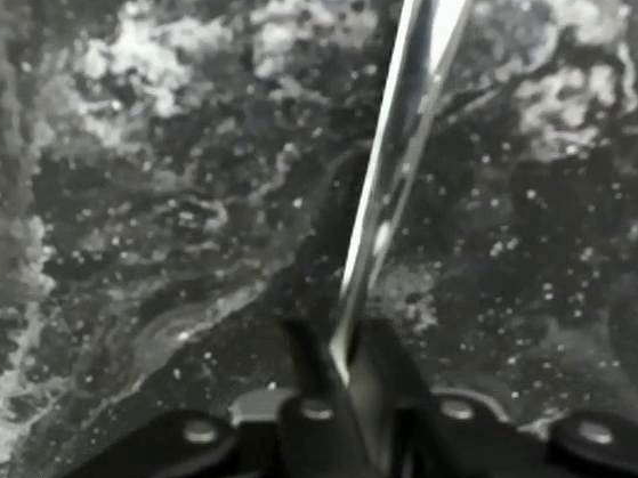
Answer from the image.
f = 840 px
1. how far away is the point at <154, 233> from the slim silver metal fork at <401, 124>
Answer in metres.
Somewhere around 0.050 m.
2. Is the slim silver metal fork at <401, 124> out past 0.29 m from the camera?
No
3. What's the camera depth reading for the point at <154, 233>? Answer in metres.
Estimated at 0.161 m.
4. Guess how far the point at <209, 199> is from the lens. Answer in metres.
Around 0.158 m.
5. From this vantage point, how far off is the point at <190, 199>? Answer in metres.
Its depth is about 0.157 m.
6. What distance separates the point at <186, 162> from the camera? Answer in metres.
0.154 m, roughly.
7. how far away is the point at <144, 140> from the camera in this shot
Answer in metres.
It's roughly 0.151 m from the lens.
